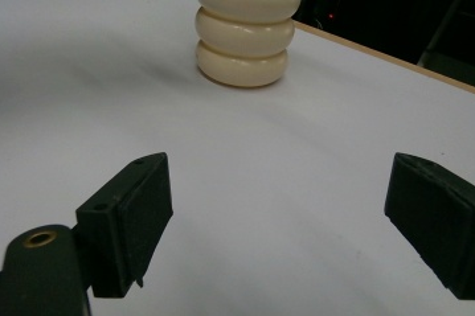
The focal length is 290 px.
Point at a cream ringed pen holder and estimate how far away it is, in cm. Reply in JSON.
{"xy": [245, 28], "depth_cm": 26.0}
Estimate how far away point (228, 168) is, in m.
0.211
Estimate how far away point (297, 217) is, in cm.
18.4
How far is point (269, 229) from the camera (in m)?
0.175
